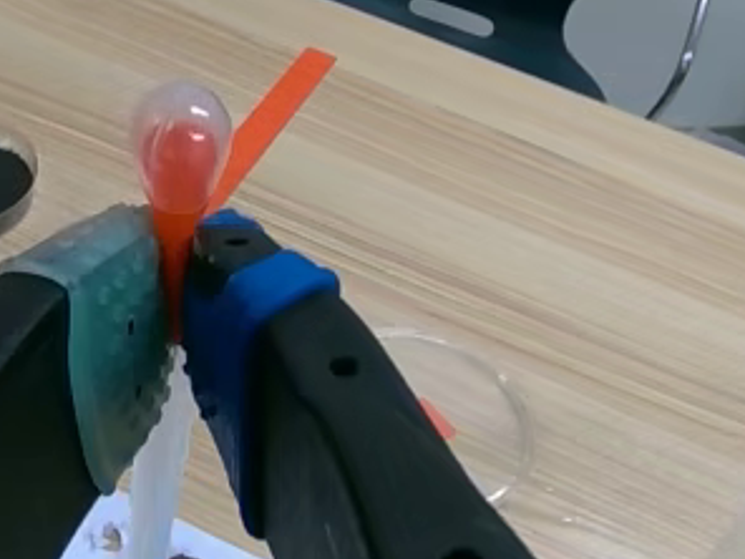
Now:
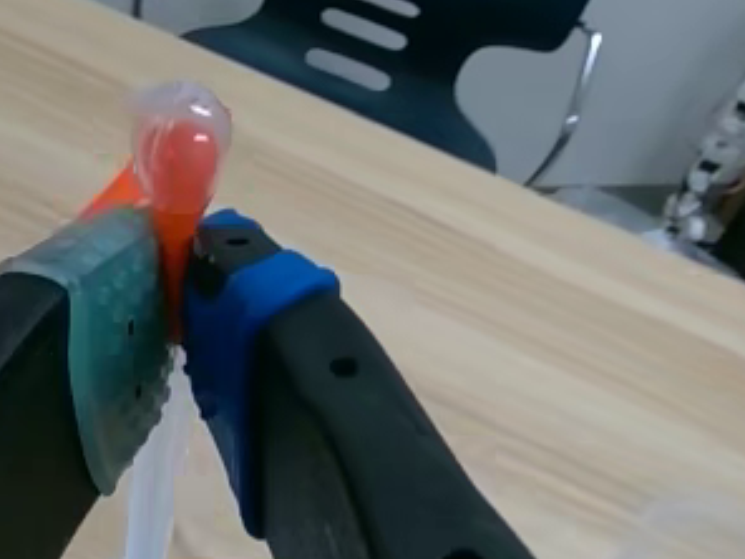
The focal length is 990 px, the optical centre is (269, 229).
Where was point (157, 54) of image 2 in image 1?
[271, 3]
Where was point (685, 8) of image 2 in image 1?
out of view
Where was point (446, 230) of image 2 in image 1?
[573, 165]
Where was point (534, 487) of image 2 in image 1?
[678, 415]
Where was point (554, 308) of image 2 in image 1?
[688, 239]
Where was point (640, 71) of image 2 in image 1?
out of view
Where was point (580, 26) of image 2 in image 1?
out of view
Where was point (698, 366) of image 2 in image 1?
out of view
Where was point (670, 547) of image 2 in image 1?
out of view
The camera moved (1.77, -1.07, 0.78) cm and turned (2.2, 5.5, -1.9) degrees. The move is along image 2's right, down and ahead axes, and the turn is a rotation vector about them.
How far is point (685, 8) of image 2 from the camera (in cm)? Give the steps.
Match in image 1: out of view, so can't triangulate
Estimated depth ≈ 169.3 cm
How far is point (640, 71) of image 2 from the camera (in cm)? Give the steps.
Match in image 1: out of view, so can't triangulate
Estimated depth ≈ 179.6 cm
